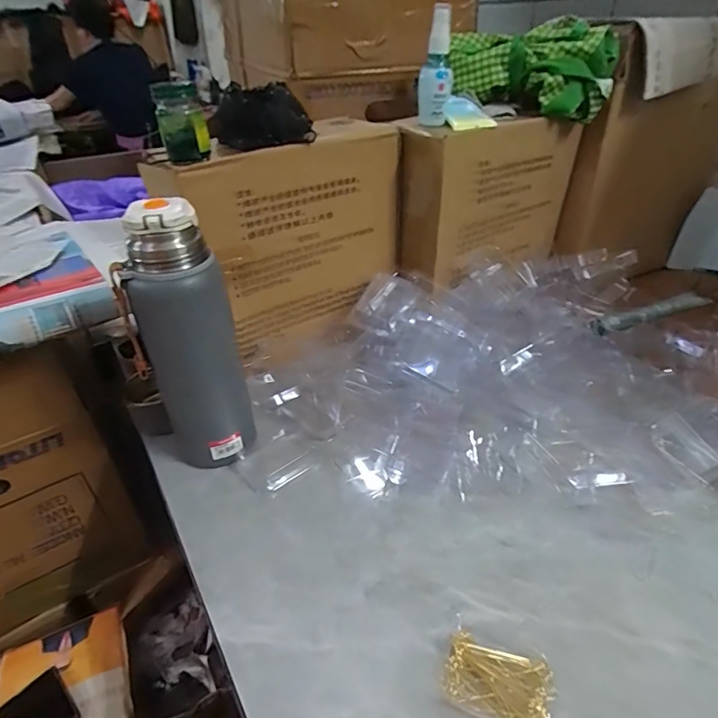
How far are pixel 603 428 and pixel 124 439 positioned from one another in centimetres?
59.6

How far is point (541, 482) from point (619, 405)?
14.4cm

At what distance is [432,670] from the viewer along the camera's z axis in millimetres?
332

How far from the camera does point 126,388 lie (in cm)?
54.3

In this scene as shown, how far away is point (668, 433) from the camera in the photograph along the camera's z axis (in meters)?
0.489

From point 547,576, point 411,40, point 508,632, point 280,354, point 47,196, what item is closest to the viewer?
point 508,632

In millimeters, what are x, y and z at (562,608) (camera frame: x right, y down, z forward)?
(162, 199, 370)

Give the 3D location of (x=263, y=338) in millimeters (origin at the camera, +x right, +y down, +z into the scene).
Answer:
(-123, -26, 597)

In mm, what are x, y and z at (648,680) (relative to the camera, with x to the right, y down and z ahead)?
(205, 228, 329)

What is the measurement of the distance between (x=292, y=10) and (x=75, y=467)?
27.13 inches

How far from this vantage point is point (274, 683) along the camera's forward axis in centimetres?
33.1

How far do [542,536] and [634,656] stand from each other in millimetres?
105

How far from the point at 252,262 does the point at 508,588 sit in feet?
1.374

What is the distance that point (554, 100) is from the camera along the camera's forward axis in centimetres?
60.6

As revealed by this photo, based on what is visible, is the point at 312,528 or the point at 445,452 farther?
the point at 445,452

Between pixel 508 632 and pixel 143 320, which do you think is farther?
pixel 143 320

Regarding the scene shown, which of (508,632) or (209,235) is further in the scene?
(209,235)

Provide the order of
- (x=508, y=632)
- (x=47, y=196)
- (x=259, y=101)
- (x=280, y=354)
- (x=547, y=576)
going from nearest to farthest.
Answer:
(x=508, y=632)
(x=547, y=576)
(x=259, y=101)
(x=280, y=354)
(x=47, y=196)

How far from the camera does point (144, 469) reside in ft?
2.180

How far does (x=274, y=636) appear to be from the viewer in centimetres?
35.6

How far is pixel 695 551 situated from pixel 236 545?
1.326ft

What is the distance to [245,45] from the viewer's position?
0.896 meters

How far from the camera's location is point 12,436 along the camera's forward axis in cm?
54.0
